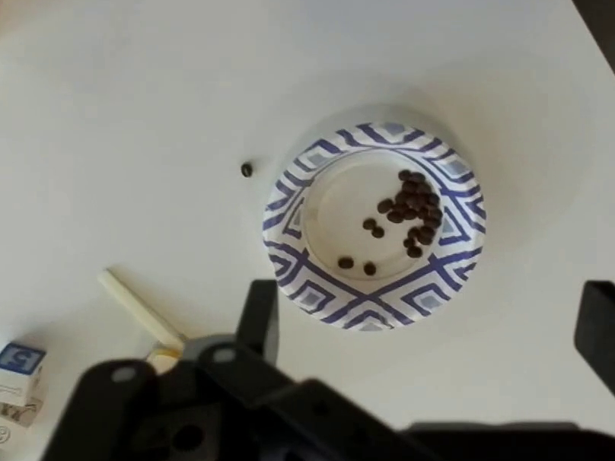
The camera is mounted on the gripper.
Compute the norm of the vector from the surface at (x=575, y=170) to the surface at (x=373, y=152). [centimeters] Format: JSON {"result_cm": 15.1}
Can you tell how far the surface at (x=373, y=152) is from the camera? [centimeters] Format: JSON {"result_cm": 38.9}
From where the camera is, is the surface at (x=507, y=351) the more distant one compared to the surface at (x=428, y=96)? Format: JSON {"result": true}
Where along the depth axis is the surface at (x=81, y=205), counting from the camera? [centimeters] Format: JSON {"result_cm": 39.9}
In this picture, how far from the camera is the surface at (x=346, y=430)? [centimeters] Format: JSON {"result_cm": 8.6}
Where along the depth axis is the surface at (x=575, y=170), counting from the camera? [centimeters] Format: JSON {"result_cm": 40.6}
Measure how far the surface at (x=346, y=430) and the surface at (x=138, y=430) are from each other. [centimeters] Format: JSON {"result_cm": 3.8}
